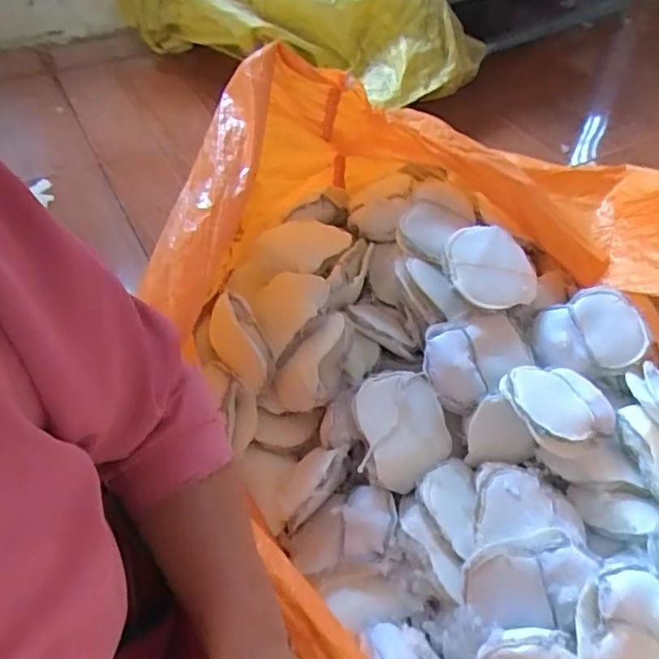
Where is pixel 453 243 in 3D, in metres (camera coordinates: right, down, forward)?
(0.201, -0.140, 0.930)

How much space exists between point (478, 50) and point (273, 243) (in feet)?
3.137

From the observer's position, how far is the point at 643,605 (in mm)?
672

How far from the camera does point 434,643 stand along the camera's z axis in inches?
30.20

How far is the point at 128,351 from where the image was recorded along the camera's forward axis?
342 mm

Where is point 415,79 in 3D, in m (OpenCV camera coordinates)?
(0.234, -0.677, 1.557)

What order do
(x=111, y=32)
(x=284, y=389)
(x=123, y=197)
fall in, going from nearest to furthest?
(x=284, y=389), (x=123, y=197), (x=111, y=32)

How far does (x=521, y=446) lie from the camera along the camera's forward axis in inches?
34.75

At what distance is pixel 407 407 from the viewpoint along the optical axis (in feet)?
2.879

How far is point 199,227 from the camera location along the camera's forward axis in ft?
2.475

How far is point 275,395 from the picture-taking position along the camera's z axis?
3.028ft

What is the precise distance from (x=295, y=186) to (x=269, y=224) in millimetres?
99

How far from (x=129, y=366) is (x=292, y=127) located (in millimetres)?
731

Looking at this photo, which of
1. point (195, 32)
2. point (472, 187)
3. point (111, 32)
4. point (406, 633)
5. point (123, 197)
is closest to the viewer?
point (406, 633)

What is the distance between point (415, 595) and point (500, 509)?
0.169 m

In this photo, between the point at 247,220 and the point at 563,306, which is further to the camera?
the point at 247,220

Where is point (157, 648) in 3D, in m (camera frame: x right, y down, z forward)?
(-0.112, 0.207, 0.372)

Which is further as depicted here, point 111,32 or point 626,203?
point 111,32

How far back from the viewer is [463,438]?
864mm

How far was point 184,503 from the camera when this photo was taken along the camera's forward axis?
36.8 cm

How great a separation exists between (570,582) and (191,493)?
1.826 ft

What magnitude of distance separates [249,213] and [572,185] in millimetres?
612

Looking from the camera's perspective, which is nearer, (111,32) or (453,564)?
(453,564)
